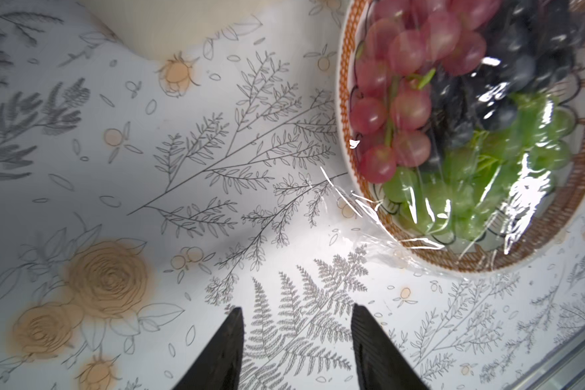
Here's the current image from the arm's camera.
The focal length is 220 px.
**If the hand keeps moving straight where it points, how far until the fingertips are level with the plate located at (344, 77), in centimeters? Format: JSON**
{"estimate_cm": 6.5}

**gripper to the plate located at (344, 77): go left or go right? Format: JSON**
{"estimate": "right"}

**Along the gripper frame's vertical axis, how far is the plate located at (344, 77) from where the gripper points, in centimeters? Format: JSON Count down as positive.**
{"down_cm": -8.4}

